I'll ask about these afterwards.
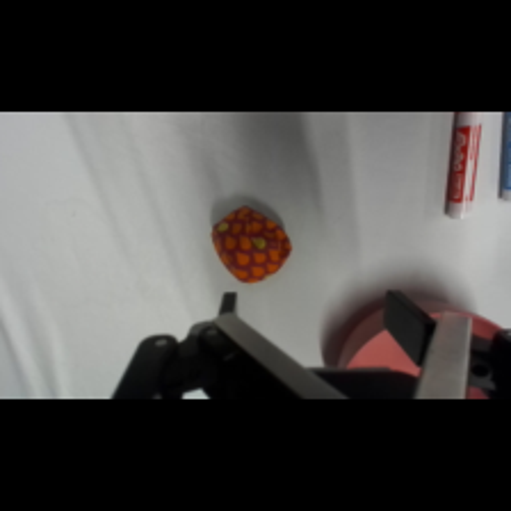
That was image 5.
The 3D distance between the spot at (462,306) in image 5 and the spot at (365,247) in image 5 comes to 5.2 inches.
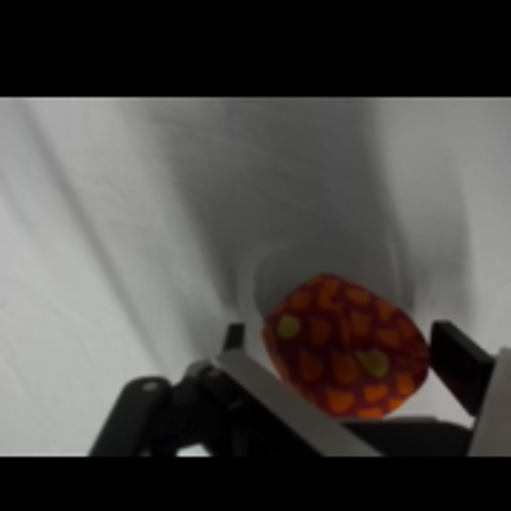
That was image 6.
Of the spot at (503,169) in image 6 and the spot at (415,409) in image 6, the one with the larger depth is the spot at (415,409) in image 6.
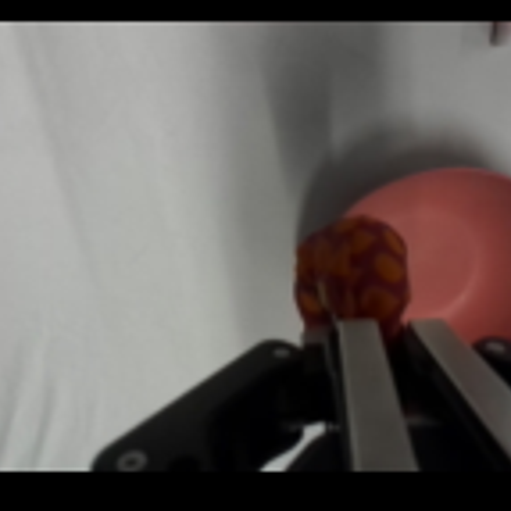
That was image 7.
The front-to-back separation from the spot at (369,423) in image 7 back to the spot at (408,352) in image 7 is 1.4 inches.
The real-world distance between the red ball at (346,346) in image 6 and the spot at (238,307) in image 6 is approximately 2.6 inches.
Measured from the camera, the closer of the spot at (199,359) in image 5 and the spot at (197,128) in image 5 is the spot at (199,359) in image 5.
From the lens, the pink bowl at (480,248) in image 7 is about 12.3 inches away.
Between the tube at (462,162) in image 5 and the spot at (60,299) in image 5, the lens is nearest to the tube at (462,162) in image 5.
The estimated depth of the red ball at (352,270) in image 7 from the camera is 5.1 inches.
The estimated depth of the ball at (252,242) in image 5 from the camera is 9.1 inches.
